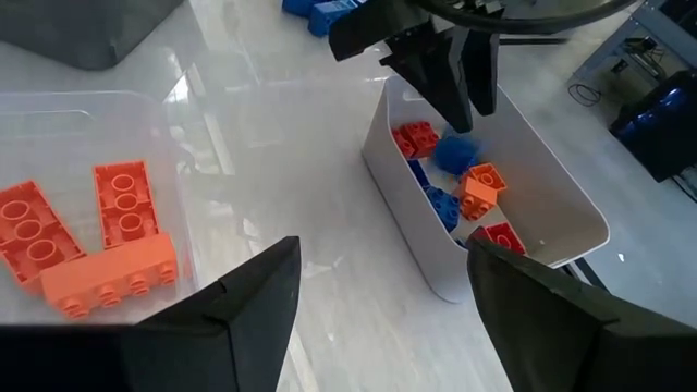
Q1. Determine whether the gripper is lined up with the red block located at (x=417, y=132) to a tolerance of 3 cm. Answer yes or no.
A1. no

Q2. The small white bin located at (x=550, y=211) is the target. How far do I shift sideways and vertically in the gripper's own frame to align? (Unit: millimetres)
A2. right 175 mm and down 72 mm

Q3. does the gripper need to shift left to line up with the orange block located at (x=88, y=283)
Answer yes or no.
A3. yes

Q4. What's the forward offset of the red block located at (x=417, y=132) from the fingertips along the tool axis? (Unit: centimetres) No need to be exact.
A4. 27 cm

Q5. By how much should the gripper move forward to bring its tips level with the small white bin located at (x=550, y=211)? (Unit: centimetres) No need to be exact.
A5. 20 cm

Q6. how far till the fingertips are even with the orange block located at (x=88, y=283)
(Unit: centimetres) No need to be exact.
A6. 6 cm

